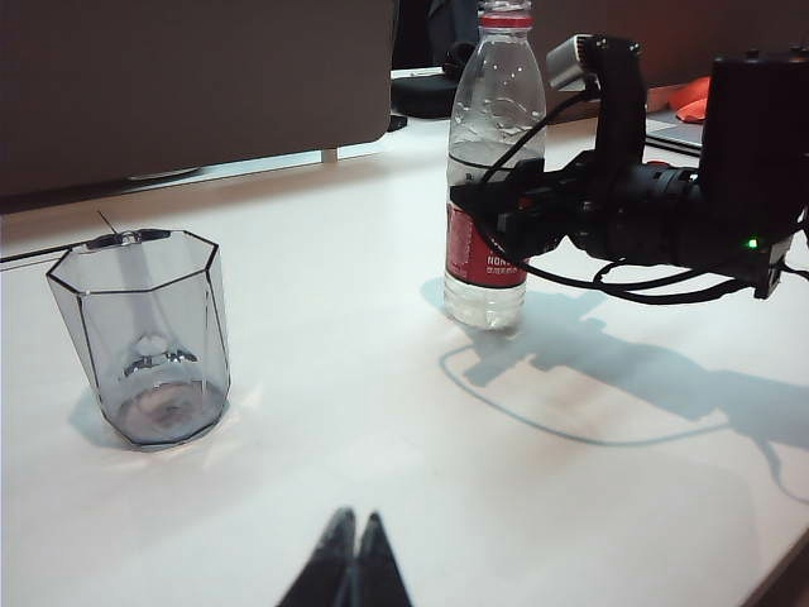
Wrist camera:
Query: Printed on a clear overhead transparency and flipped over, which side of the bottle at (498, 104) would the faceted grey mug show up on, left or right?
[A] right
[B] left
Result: A
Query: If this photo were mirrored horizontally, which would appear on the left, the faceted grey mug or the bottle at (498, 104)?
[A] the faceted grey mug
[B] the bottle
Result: B
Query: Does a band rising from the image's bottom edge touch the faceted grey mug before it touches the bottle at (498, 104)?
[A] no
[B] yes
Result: B
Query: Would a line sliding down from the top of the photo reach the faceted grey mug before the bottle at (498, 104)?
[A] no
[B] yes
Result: A
